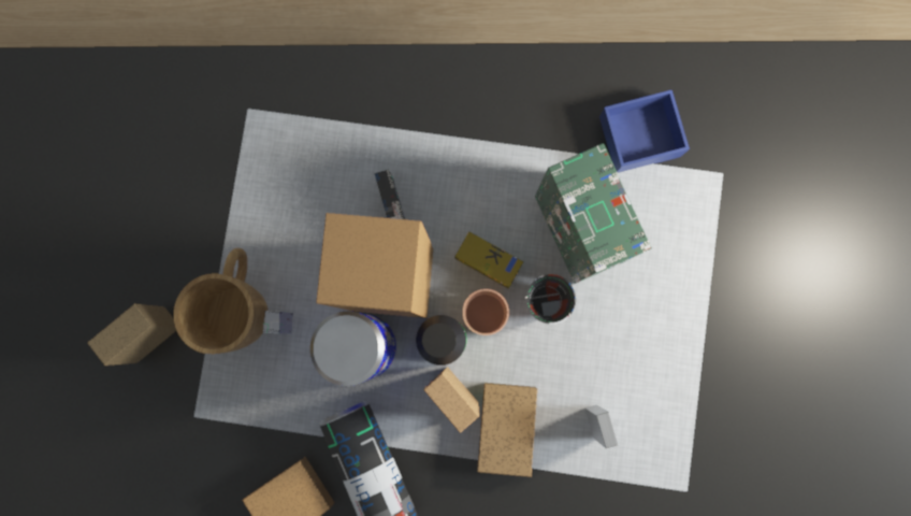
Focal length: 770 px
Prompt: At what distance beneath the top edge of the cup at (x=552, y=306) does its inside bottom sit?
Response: 1.8 inches

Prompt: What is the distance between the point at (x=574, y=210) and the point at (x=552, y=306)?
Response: 6.3 inches

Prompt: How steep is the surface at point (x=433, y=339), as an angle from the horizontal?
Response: 0°

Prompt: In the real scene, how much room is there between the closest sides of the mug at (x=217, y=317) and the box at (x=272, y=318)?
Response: 0.2 inches

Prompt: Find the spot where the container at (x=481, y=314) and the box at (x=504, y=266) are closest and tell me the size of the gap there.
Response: 0.5 inches

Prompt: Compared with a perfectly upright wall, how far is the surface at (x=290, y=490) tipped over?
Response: 90°

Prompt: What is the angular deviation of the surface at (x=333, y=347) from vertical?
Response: 90°

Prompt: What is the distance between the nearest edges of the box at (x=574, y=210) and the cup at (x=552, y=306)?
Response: 0.4 inches

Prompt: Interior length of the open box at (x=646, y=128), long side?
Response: 2.6 inches

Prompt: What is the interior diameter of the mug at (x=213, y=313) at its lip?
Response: 2.7 inches

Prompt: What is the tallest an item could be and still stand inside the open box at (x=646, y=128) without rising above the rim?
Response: 1.2 inches

